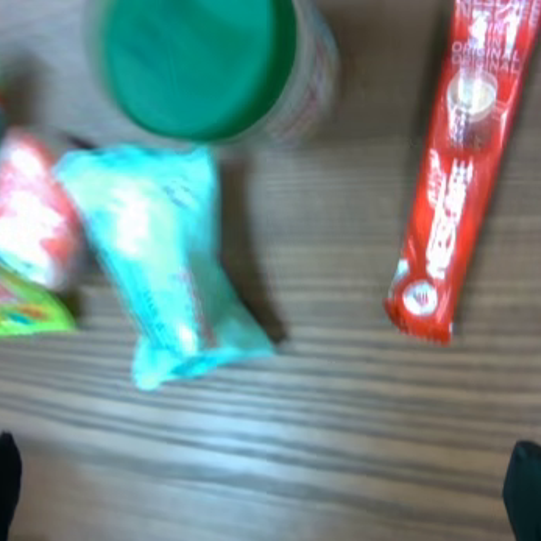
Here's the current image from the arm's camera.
**Does reaching the teal packet seen at [144, 192] mean moving the hand left or right?
[1] left
[2] right**
1

**in my own camera frame should I move up or down so I'm pointing straight at the teal packet seen at [144, 192]
[1] down
[2] up**
2

**What's the camera depth reading for the teal packet seen at [144, 192]?
[1] 22.7 centimetres
[2] 7.0 centimetres
[3] 15.4 centimetres
[4] 10.4 centimetres**
1

